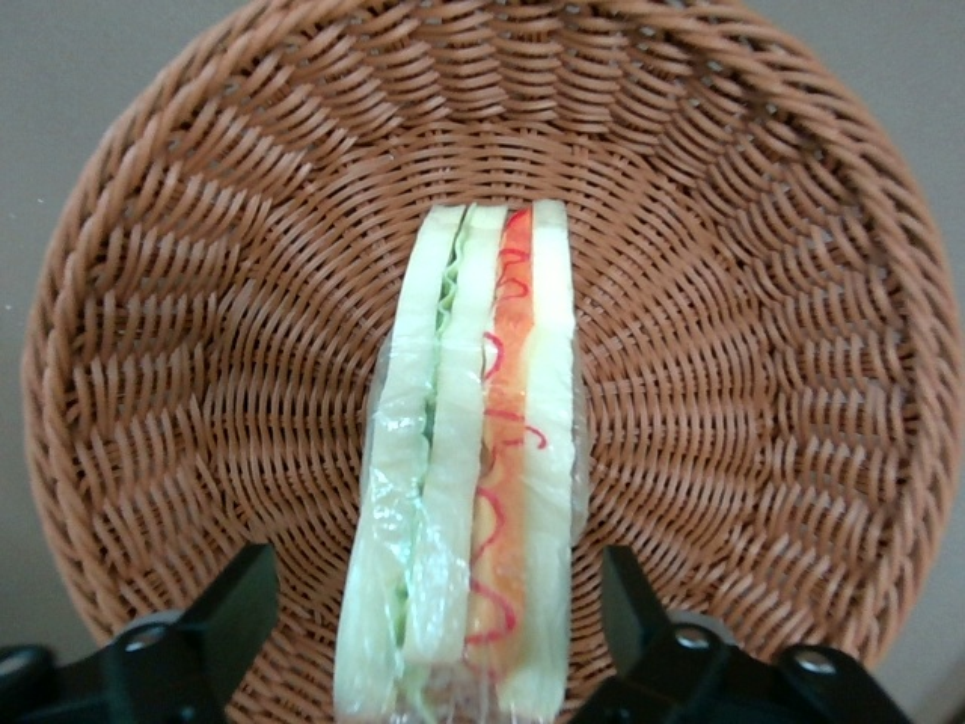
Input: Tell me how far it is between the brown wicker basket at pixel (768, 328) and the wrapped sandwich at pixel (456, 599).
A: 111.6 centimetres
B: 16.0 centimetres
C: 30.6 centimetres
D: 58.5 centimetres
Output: B
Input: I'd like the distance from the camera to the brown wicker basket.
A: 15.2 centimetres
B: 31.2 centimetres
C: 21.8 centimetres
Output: C
